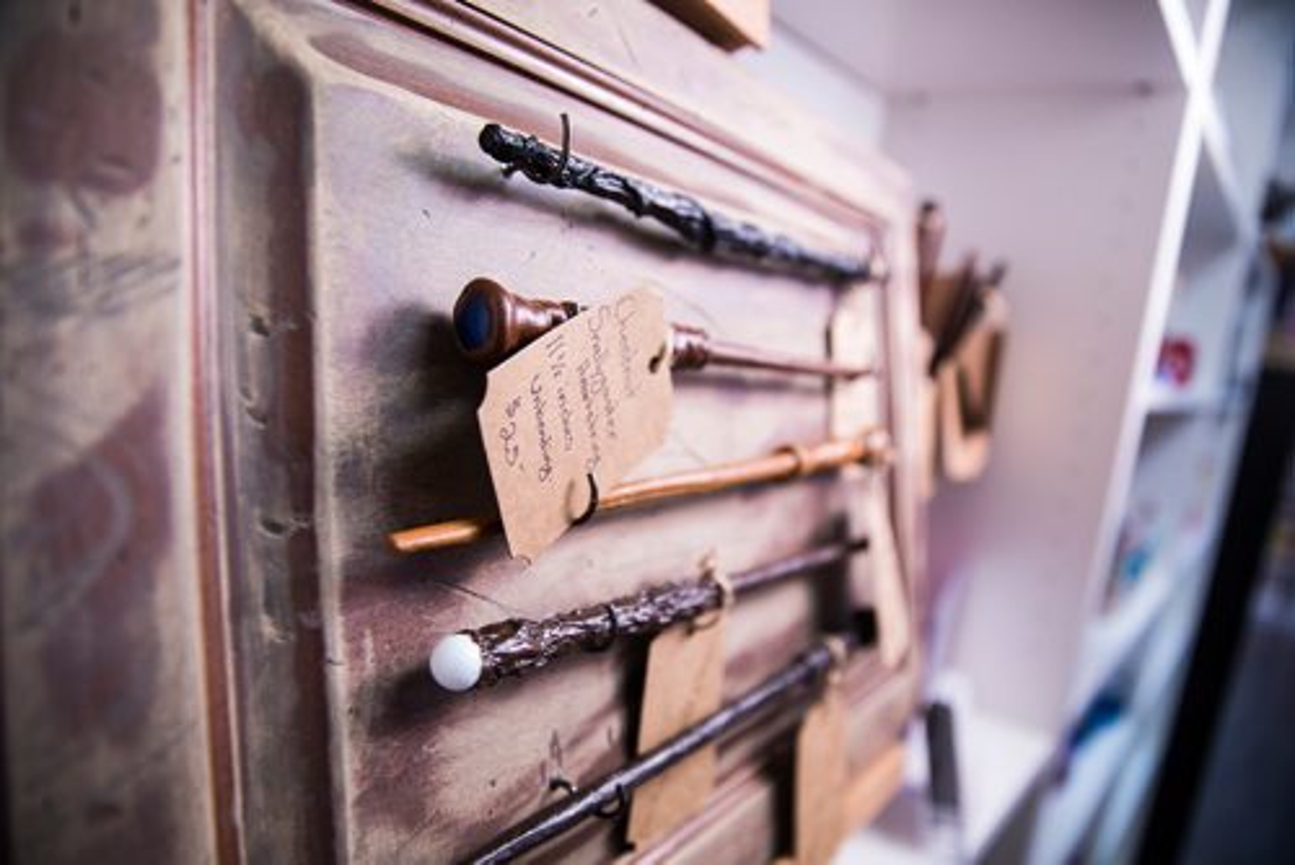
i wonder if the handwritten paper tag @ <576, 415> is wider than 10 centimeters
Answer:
No.
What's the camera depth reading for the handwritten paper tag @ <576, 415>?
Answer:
31.3 centimeters.
